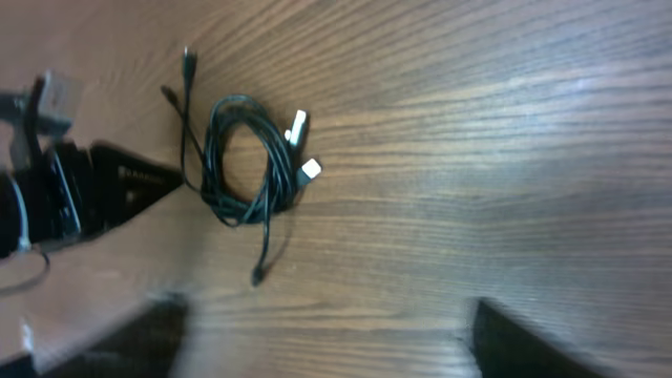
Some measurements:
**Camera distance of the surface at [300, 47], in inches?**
Approx. 11.5 inches.

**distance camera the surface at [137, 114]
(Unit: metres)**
Approx. 0.442 metres.

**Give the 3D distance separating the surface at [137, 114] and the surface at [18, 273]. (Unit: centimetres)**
Approx. 66.0 centimetres.

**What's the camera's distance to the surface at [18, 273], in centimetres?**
Approx. 78.8 centimetres.

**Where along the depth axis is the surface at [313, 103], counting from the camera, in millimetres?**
Approx. 292 millimetres.

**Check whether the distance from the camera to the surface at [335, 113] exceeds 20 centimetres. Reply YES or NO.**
YES.

